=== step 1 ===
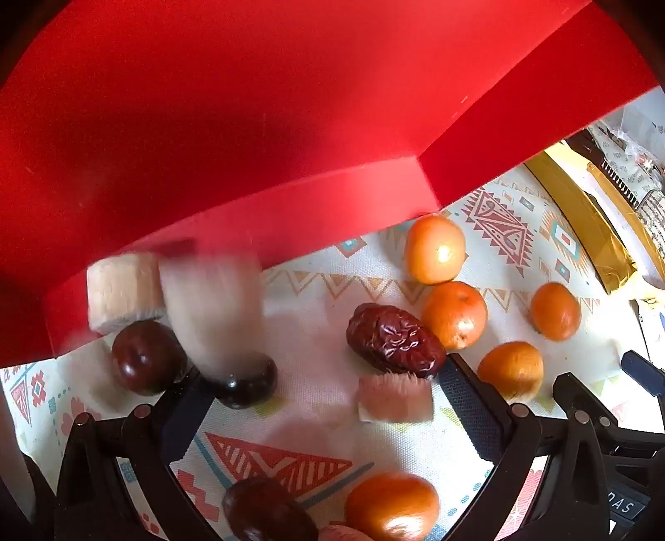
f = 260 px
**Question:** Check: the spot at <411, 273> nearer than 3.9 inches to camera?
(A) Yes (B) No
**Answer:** B

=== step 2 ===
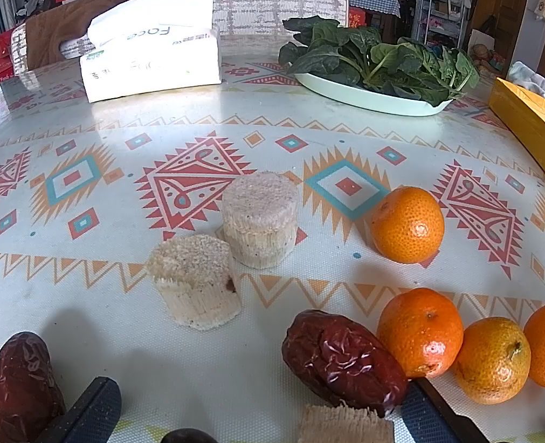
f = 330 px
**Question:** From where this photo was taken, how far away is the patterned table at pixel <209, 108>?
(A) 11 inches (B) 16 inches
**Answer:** A

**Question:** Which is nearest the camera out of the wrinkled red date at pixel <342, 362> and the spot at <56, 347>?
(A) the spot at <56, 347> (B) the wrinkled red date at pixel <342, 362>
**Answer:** B

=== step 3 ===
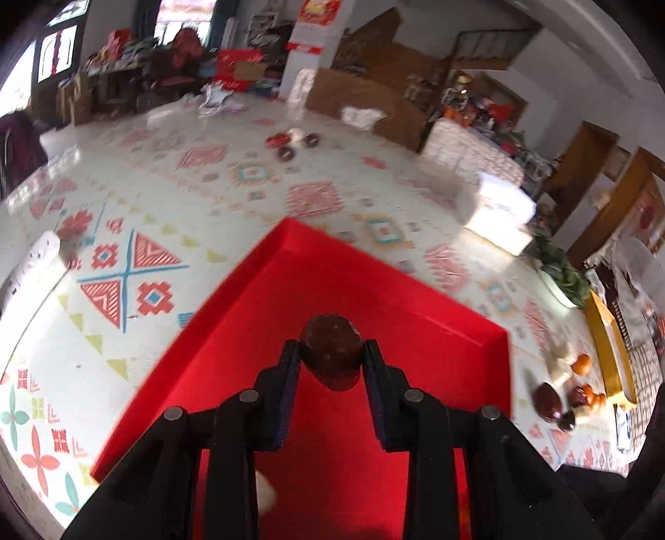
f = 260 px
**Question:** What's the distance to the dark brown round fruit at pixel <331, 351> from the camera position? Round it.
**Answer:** 4 inches

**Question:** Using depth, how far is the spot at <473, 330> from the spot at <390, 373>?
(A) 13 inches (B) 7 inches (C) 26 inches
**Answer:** B

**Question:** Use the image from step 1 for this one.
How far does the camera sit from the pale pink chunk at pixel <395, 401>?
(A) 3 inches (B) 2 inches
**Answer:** A

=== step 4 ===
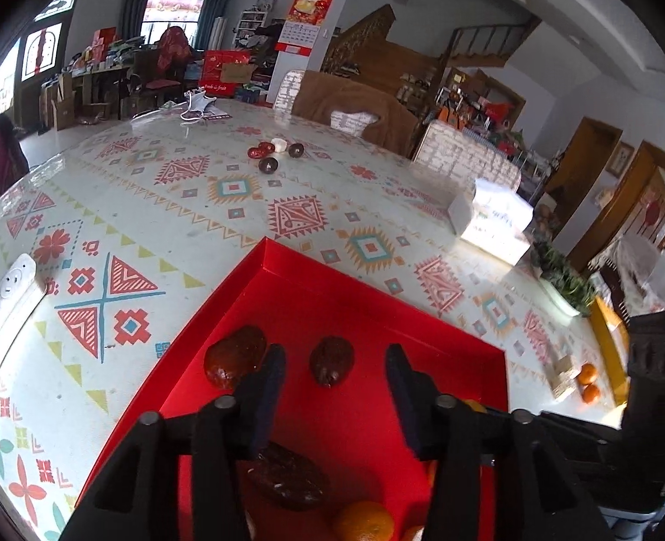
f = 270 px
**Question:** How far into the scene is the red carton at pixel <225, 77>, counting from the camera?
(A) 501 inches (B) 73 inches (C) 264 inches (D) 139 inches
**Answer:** B

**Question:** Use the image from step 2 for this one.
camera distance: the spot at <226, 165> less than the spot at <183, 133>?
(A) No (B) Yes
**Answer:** B

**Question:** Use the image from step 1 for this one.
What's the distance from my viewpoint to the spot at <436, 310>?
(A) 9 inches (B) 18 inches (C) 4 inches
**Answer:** C

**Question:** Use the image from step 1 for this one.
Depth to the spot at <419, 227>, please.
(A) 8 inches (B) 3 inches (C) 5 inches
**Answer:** C

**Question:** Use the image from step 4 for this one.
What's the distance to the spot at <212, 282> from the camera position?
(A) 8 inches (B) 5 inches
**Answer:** A

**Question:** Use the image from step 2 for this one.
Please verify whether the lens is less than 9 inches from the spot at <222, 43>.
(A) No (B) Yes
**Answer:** A

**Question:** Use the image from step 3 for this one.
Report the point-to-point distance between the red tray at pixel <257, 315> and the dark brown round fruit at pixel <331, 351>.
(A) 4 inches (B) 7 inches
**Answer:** A

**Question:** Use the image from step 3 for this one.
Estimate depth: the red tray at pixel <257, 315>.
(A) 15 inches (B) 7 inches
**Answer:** B

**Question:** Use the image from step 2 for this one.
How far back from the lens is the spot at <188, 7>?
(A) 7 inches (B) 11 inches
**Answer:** B

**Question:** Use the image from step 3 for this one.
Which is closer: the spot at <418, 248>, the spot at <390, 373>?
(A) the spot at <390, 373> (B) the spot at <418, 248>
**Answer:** A

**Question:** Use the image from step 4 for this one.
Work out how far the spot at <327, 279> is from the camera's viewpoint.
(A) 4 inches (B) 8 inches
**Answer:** B

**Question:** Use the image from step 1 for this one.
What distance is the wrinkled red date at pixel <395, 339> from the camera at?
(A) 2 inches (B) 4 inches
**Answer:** B

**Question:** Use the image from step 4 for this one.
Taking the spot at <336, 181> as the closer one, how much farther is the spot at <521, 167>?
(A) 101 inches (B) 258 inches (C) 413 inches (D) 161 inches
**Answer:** A

